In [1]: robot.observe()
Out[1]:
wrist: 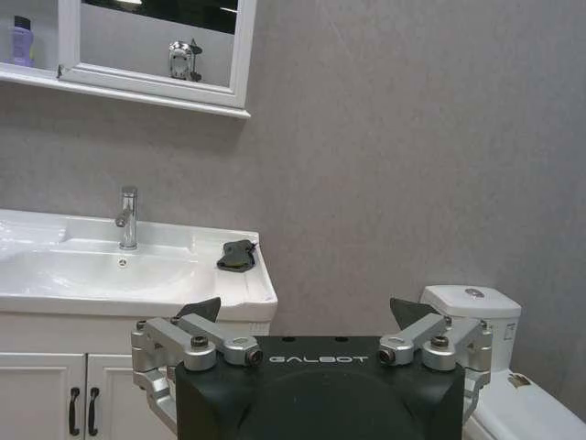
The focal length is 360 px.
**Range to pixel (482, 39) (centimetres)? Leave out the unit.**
108.7

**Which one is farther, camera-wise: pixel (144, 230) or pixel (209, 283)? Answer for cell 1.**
pixel (144, 230)

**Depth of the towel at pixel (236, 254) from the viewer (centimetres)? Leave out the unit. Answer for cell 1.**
98.5

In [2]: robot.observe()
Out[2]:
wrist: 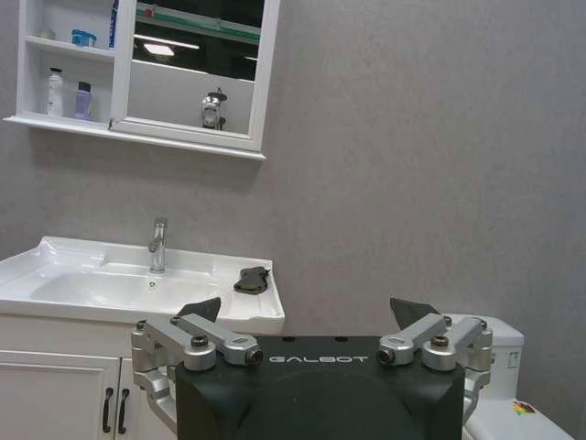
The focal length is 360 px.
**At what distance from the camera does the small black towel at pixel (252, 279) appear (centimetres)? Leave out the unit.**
110.6

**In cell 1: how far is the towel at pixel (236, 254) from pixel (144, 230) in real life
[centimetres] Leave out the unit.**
29.2

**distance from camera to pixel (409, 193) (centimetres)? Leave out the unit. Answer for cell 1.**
117.9

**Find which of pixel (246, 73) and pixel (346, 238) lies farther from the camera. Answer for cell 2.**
pixel (346, 238)

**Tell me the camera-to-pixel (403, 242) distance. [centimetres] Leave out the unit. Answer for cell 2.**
129.3

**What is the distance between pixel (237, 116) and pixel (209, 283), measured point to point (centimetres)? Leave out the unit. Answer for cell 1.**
43.4

